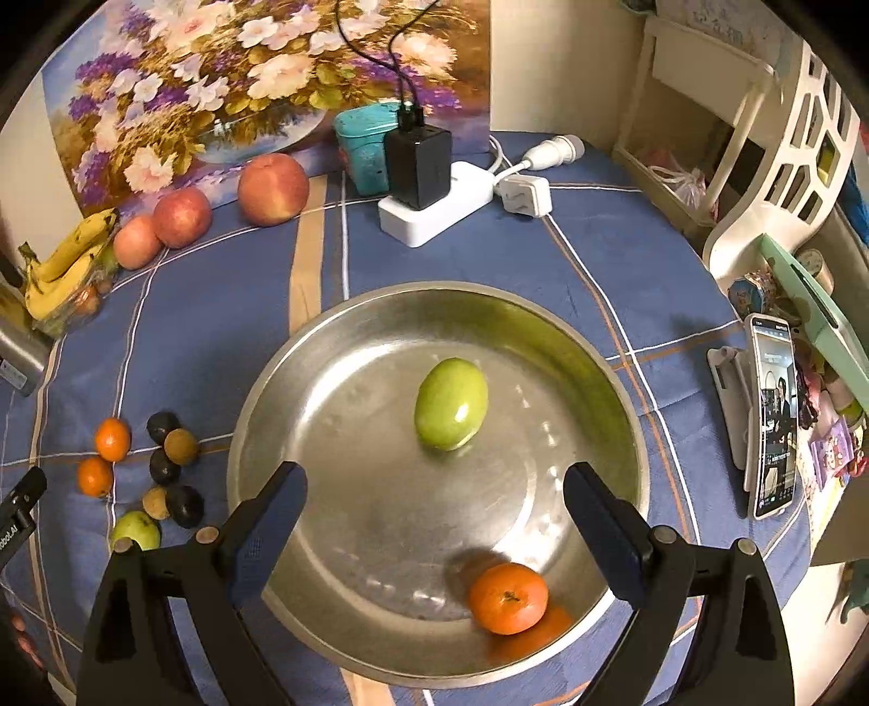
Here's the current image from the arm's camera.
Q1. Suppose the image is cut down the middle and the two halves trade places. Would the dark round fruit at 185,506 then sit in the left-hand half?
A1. no

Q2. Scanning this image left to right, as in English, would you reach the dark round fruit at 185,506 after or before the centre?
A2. before

